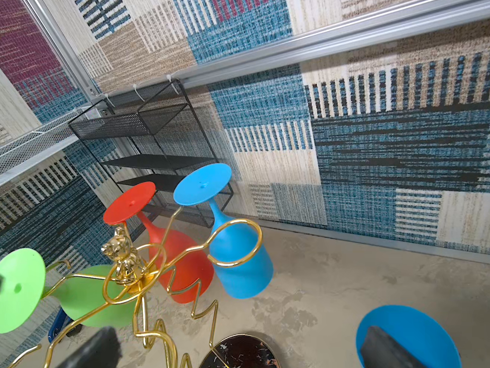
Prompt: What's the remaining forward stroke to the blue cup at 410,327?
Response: 118 mm

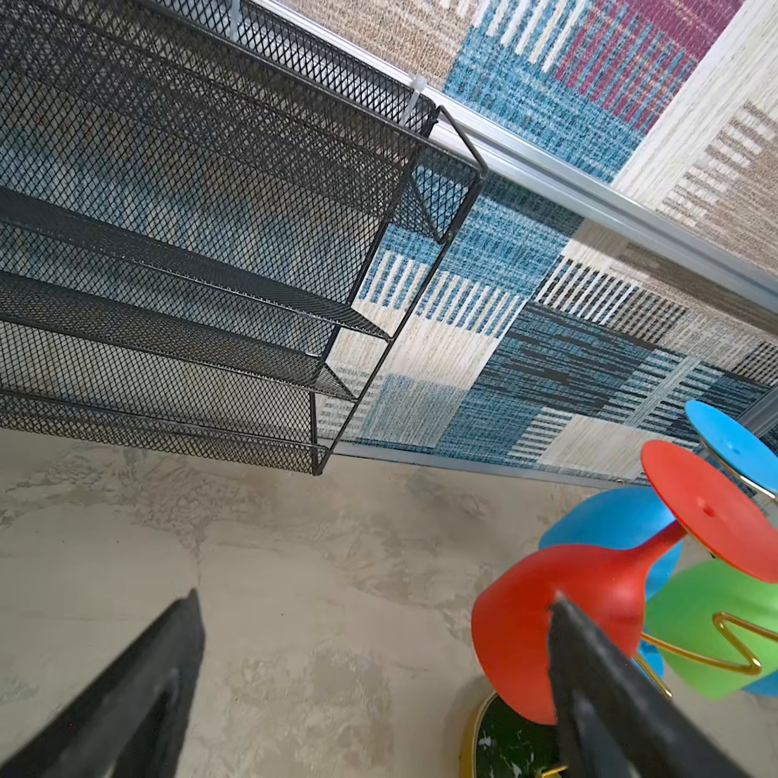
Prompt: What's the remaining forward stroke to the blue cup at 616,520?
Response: 190 mm

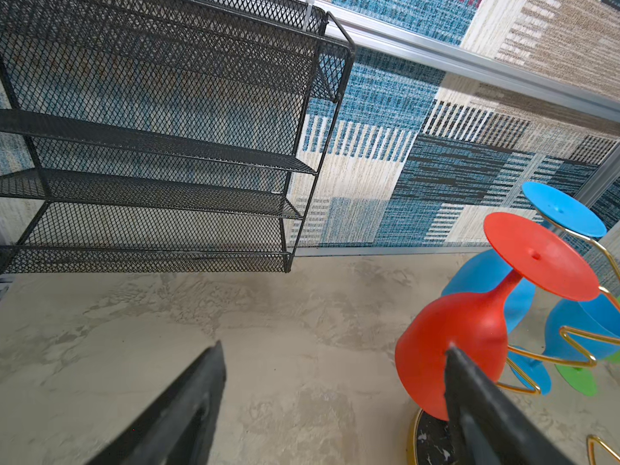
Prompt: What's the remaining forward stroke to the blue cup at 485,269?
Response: 194 mm

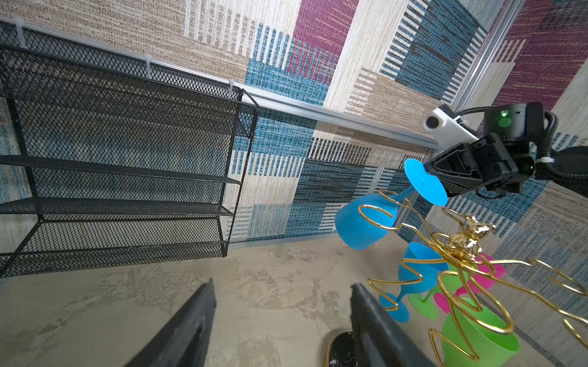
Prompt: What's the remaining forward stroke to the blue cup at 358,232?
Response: 223 mm

